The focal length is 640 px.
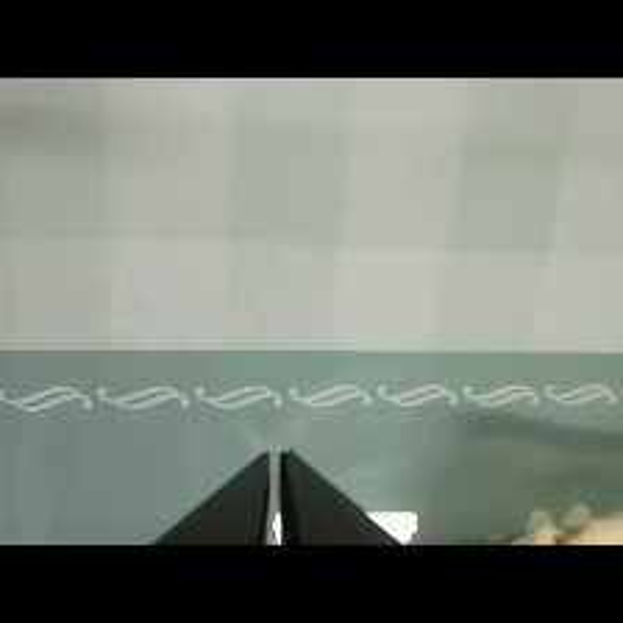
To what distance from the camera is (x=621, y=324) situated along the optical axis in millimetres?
276

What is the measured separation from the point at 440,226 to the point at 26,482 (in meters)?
0.193

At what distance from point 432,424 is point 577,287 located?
82mm

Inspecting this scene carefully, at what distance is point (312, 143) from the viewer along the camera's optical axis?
0.752ft

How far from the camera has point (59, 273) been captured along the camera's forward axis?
23.0cm

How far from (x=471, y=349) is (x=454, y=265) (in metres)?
0.038

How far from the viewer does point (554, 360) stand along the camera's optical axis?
0.276 metres

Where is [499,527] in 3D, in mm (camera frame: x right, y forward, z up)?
(108, 303, -86)

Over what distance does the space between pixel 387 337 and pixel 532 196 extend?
0.078m

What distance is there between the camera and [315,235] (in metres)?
0.241

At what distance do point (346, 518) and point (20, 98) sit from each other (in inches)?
6.67

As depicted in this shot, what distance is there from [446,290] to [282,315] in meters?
0.067

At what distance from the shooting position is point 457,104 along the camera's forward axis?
0.762 ft

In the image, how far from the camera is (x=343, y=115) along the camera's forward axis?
228 millimetres

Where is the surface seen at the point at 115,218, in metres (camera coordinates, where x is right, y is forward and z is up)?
(-0.055, 0.227, 0.046)

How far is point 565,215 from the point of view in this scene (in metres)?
0.254

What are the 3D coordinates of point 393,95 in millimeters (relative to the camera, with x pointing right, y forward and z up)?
(44, 229, 90)

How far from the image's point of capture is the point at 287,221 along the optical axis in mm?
237
